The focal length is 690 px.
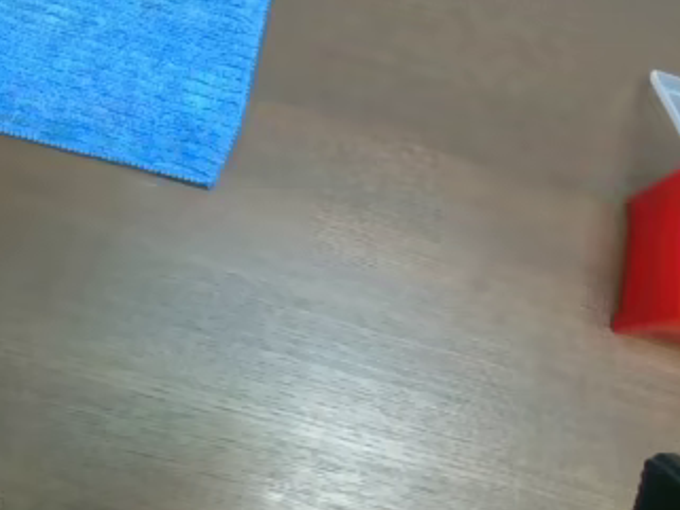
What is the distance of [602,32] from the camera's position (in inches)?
16.77

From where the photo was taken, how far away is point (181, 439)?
0.324 meters

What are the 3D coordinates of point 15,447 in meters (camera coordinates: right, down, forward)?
(-0.150, 0.089, 0.307)

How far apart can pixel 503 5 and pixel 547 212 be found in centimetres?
13.0

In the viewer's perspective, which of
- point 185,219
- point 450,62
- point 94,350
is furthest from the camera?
point 450,62

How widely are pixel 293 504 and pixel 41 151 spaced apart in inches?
8.49

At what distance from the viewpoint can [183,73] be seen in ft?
1.188

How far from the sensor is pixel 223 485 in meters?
0.323

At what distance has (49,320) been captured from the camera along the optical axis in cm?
32.3

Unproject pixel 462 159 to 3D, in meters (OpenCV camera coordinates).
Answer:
(0.068, -0.053, 0.387)

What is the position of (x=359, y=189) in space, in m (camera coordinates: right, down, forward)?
(0.010, -0.035, 0.370)

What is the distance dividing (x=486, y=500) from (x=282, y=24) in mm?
275

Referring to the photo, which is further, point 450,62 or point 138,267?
point 450,62

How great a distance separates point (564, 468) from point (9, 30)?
1.202 ft

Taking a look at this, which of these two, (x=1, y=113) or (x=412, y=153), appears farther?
(x=412, y=153)

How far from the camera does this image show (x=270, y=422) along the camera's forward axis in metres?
0.334

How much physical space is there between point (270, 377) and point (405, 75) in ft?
0.609

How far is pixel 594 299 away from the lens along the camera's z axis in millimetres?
384

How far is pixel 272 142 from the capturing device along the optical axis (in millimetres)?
366

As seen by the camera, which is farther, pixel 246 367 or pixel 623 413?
pixel 623 413

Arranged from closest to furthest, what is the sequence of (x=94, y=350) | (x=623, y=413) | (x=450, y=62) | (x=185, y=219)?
(x=94, y=350), (x=185, y=219), (x=623, y=413), (x=450, y=62)

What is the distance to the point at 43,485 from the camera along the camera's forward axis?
0.307m
